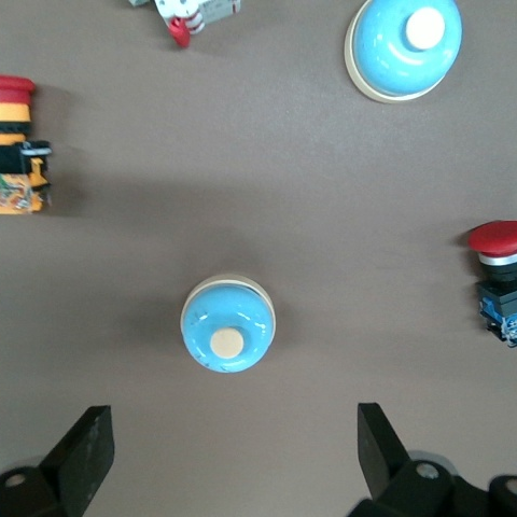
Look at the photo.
With the gripper as reference, the light-blue bell at 402,47 sits to the right.
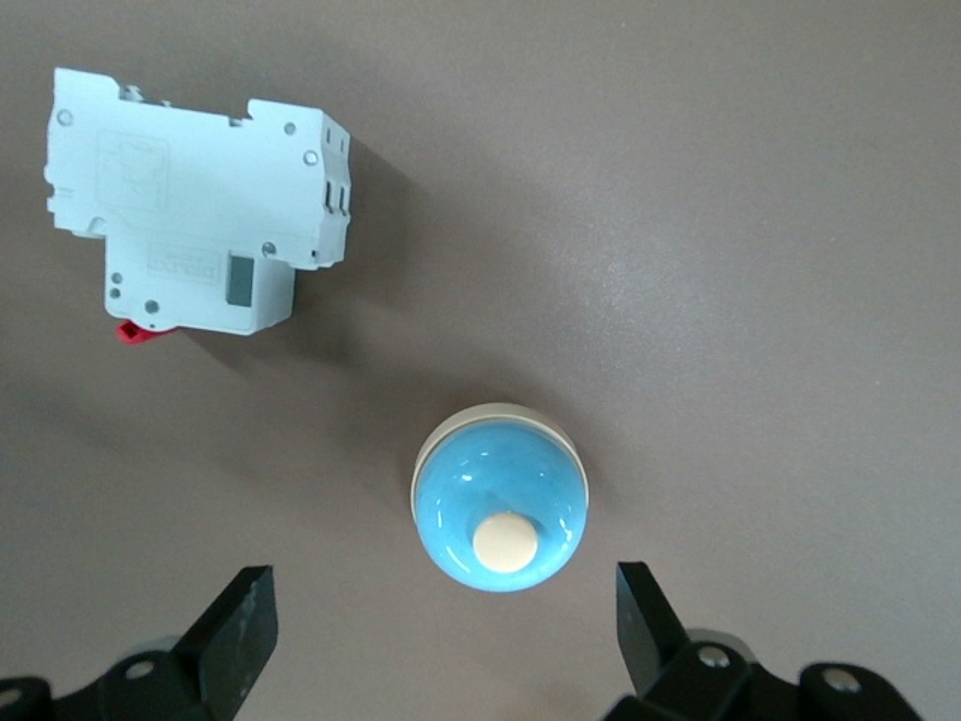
With the gripper as reference, the white circuit breaker at 207,206 sits to the left.
